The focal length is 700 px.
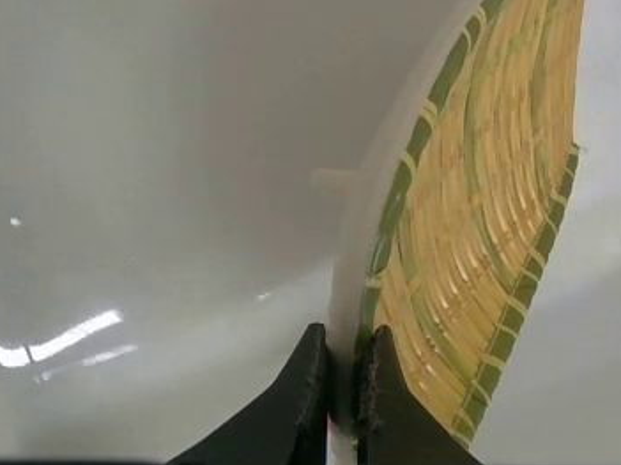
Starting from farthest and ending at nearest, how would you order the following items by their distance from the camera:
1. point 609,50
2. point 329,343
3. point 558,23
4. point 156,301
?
point 609,50 → point 156,301 → point 558,23 → point 329,343

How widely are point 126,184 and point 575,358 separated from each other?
22.2cm

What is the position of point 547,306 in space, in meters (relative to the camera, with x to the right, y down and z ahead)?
(0.126, 0.040, 0.358)

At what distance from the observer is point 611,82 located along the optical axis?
331mm

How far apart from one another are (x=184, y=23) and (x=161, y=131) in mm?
36

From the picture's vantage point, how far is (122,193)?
239mm

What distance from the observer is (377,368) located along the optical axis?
11.3cm

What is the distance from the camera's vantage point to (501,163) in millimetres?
221

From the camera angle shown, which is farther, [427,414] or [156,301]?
[156,301]

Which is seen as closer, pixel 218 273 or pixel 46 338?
pixel 46 338

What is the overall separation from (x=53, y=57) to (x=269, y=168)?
0.267 feet

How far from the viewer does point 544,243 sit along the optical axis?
263 mm

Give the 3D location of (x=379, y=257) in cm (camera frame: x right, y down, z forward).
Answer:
(1.3, 0.5, 13.0)

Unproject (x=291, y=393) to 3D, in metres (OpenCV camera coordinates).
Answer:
(-0.003, 0.024, 0.103)

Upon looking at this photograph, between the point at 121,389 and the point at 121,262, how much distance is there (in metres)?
0.05

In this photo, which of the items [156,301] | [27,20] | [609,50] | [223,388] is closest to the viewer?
[27,20]

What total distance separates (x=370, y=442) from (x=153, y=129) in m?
0.17

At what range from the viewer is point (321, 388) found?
0.11 m

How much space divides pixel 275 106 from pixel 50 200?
0.08 meters

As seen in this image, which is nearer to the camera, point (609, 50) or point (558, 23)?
point (558, 23)

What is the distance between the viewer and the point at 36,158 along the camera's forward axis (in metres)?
0.22

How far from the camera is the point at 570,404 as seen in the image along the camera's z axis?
30.1 centimetres

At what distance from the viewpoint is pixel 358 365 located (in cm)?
12.0
